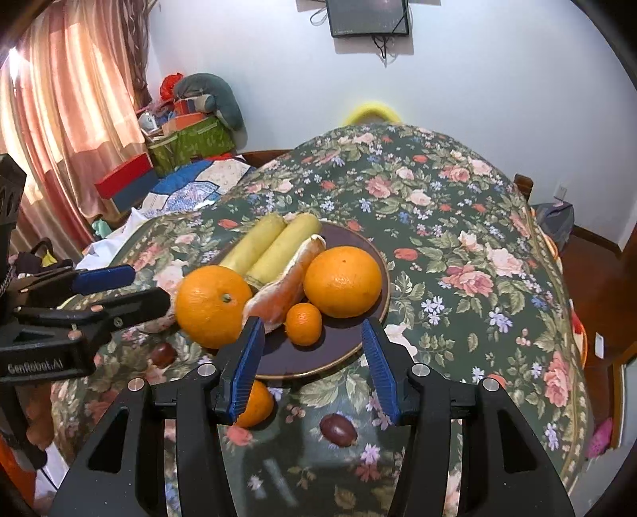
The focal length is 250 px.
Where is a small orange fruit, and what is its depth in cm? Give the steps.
Position in the image: (303, 322)
Endpoints: (303, 302), (303, 346)
Span in the image = 346 − 302 = 44 px
Actual span ≈ 3.3 cm
Distance = focal length × actual span ÷ span in the image = 250 × 3.3 ÷ 44 = 18.8 cm
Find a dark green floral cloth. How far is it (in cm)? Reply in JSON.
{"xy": [478, 306], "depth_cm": 19.1}
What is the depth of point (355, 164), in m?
0.431
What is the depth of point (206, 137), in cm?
133.4
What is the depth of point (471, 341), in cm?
17.4
